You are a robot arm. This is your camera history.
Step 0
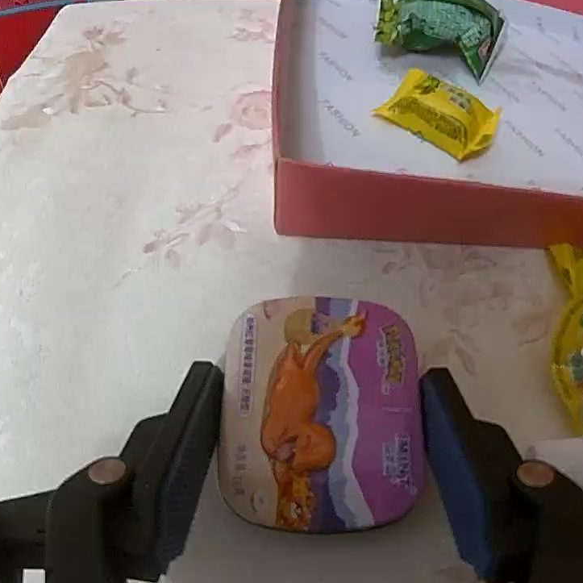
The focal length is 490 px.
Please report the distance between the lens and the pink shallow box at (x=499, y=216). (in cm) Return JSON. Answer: {"answer_cm": 14.5}
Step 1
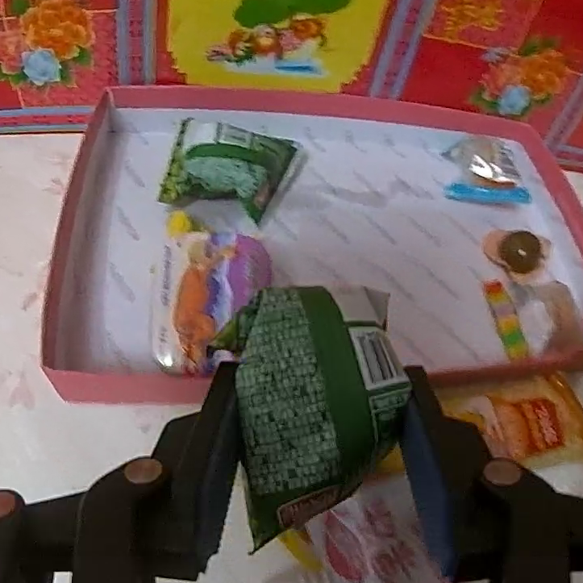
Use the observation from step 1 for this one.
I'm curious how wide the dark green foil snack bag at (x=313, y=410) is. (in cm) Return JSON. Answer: {"answer_cm": 3.7}
